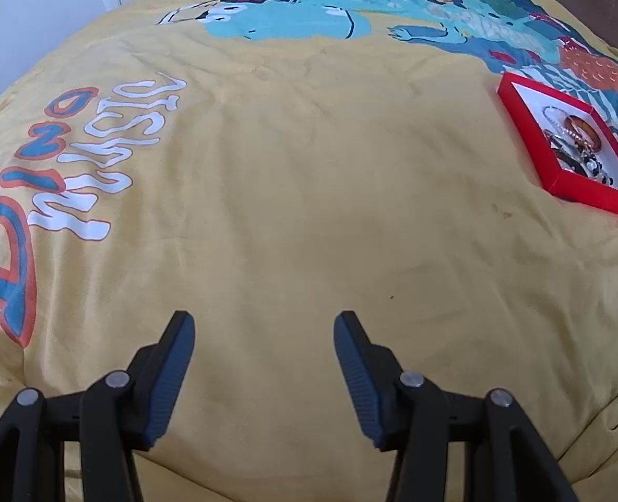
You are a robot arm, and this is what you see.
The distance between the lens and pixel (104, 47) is 45.5 cm.
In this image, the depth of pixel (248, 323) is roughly 18.4 cm.
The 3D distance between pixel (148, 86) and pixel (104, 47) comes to 30.1 cm.
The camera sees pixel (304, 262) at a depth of 21.1 cm.
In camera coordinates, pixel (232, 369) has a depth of 16.8 cm.
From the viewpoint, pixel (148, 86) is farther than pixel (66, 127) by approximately 4.8 cm.
